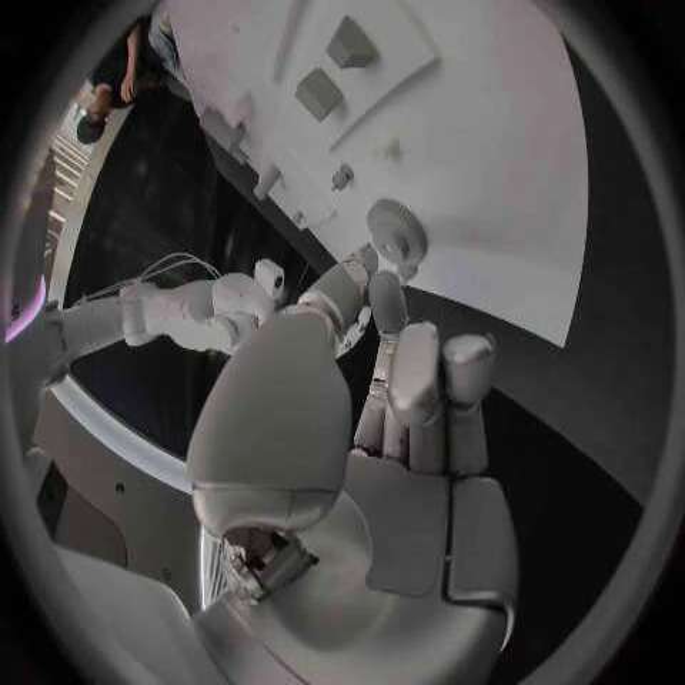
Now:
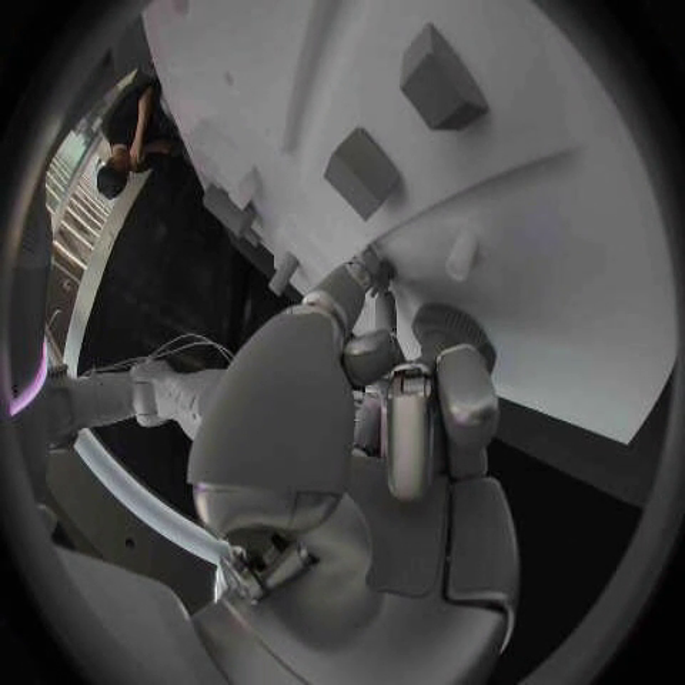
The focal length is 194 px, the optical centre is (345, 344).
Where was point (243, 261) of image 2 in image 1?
[227, 192]
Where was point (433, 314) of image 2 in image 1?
[378, 205]
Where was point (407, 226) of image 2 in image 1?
[354, 133]
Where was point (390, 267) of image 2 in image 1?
[347, 169]
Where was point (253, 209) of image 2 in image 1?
[243, 127]
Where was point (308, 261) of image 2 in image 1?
[288, 172]
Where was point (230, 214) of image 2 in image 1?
[223, 132]
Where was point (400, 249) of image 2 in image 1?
[351, 152]
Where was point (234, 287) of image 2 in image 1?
[217, 218]
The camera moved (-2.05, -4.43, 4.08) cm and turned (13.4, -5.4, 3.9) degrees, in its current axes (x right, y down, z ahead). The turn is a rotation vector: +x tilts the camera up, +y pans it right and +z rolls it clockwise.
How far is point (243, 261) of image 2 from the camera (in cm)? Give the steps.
Match in image 1: (227, 192)
Lens distortion: too large to triangulate
Depth ≈ 116.3 cm
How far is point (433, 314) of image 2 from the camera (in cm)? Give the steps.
Match in image 1: (378, 205)
Lens distortion: too large to triangulate
Depth ≈ 12.1 cm
